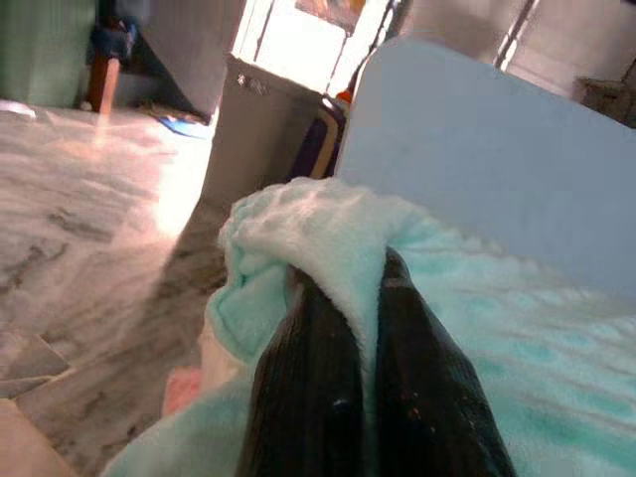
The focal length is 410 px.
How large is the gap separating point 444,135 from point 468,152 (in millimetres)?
25

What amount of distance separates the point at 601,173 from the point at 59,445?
0.758 meters

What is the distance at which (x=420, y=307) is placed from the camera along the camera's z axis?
0.068 meters

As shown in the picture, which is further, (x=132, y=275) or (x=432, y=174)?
(x=132, y=275)

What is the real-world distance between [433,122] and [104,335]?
77.3 centimetres

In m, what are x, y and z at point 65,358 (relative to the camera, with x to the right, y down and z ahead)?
(-0.474, 0.222, 0.731)

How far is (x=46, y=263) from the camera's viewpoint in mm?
918

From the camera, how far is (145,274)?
102.6cm

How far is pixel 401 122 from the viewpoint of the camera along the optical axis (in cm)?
32.5

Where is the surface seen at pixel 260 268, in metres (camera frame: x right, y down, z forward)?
(-0.017, 0.008, 0.106)

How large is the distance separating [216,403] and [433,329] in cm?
4.4

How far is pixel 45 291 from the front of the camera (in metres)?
0.846

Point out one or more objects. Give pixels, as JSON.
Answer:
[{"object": "grey bin", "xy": [249, 129]}]

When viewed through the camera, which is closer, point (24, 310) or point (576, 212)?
point (576, 212)

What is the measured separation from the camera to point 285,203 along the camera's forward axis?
4.73 inches

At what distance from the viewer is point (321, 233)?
82mm

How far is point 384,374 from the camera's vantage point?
0.204 ft
